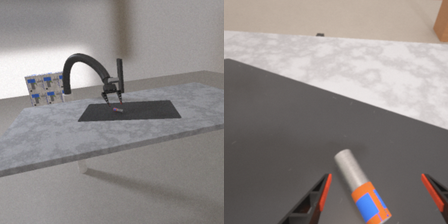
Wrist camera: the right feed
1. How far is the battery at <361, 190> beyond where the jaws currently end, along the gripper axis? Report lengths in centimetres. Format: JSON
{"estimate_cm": 1}
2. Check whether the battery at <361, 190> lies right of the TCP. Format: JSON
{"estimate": false}
